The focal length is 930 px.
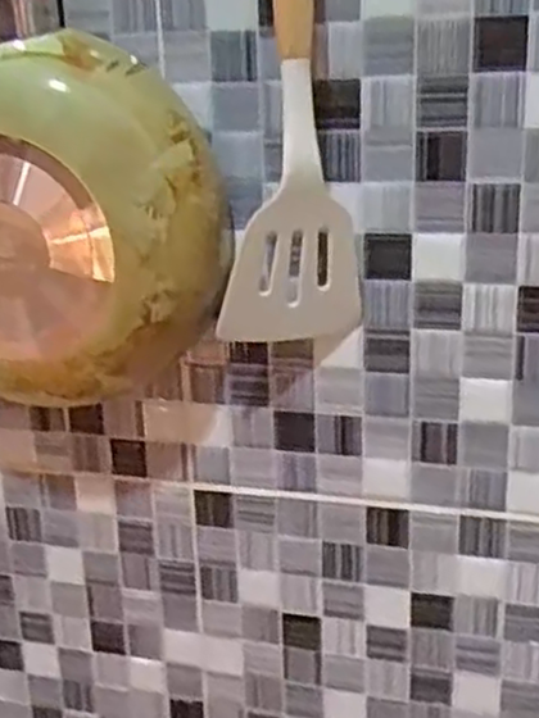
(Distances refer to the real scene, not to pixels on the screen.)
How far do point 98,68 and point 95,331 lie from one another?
4.91 inches

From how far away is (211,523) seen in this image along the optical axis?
1.778 feet

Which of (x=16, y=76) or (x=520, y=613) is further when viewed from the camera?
(x=520, y=613)

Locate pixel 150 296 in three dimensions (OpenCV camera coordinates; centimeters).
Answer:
(-5.6, -3.0, 43.5)

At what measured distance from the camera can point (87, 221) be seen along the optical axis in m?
0.428

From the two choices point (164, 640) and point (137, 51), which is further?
point (164, 640)

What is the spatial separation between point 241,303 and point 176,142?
8.2 centimetres

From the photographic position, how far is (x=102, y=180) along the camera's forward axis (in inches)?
16.44

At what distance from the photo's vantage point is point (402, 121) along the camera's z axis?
433 mm

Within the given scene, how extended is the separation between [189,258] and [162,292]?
21mm

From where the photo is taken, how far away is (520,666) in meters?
0.523

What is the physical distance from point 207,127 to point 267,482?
19.8cm

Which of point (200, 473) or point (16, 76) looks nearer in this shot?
point (16, 76)

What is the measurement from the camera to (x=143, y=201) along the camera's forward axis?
419 millimetres

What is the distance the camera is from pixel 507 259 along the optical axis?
44.6cm

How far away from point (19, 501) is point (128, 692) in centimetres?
14.2

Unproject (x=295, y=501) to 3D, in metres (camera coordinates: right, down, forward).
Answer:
(0.014, 0.079, 0.521)

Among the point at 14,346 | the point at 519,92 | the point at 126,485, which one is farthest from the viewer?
the point at 126,485

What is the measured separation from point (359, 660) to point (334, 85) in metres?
0.326

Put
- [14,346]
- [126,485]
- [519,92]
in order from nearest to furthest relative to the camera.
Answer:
[519,92]
[14,346]
[126,485]

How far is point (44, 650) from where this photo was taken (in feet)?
1.984

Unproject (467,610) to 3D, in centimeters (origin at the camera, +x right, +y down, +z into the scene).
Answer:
(10.8, 13.7, 52.1)

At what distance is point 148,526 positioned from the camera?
1.821ft
